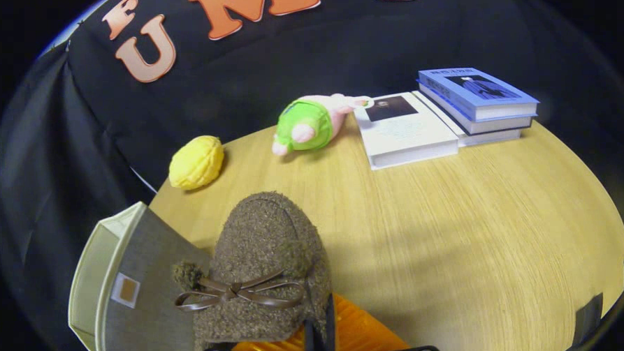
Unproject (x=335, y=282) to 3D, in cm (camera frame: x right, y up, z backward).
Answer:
(2.9, -15.3, -25.5)

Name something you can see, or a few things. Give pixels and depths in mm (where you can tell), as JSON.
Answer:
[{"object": "shoe", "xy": [263, 266], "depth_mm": 121}, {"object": "storage box", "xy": [130, 290]}]

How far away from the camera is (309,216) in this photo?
1.181 ft

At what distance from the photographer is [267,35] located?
56.1 cm

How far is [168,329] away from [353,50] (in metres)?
0.812

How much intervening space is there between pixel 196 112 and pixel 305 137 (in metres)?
0.604

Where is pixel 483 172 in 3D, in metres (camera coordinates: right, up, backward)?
(0.275, 0.016, -0.296)

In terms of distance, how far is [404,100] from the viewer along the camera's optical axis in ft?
1.617

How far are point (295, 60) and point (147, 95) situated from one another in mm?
628

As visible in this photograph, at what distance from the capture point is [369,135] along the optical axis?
41.0 cm

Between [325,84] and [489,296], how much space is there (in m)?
0.714

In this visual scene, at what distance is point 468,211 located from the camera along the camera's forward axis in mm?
260

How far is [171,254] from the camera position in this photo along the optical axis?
25.6 cm

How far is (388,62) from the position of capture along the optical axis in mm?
584

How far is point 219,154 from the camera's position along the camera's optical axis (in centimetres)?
57.7

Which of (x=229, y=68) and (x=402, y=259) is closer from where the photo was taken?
(x=402, y=259)

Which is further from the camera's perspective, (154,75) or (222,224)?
(154,75)

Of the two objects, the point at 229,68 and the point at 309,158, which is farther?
the point at 229,68
